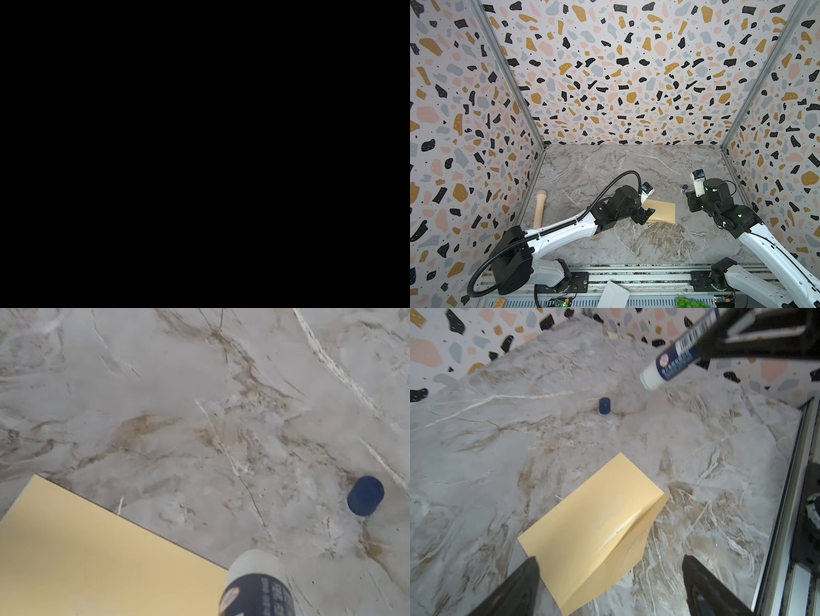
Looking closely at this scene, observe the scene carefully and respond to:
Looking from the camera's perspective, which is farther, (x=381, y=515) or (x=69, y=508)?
(x=69, y=508)

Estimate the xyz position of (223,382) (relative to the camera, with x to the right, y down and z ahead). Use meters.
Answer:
(0.021, -0.072, 0.387)

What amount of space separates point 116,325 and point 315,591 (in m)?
0.32

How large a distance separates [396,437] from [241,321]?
19.6 centimetres

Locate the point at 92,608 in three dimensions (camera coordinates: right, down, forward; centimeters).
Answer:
(-8.3, 10.5, 30.7)

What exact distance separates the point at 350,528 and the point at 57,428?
278 millimetres

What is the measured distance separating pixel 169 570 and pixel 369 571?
160mm

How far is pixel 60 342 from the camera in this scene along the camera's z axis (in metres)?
0.43

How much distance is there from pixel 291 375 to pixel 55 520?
24.9 cm

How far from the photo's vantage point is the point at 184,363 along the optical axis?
40.1 centimetres

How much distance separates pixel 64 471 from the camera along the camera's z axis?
1.187ft

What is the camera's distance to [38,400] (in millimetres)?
399

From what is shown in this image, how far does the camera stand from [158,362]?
40.6 centimetres

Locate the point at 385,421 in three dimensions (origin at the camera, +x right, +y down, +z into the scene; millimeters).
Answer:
(173, -35, 349)

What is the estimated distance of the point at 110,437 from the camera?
0.37 m

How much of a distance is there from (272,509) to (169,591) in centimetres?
10.4

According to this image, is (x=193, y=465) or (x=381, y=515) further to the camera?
(x=193, y=465)

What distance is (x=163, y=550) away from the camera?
12.58 inches

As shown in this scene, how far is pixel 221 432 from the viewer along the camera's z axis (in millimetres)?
363

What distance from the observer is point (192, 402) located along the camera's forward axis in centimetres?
38.1
